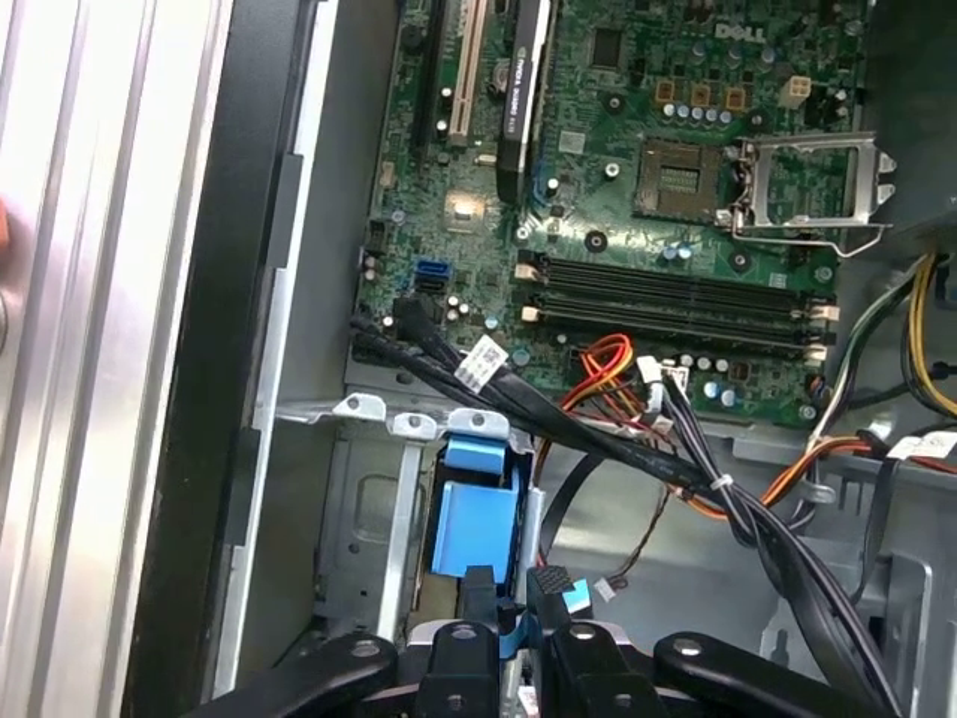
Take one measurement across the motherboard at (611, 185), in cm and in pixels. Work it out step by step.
True size ≈ 24.2 cm
Opposite edges: (380, 156), (852, 217)
Apparent size = √((852 − 380)² + (217 − 156)²) = 476 px
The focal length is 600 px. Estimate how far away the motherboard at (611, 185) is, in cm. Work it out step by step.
Depth = focal length × true size ÷ apparent size = 600 × 24.2 ÷ 476 = 30.5 cm
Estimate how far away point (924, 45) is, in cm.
27.1
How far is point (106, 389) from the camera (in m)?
0.338
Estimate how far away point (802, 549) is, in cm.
23.2
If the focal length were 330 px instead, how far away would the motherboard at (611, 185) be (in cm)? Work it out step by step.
Depth = focal length × true size ÷ apparent size = 330 × 24.2 ÷ 476 = 16.8 cm
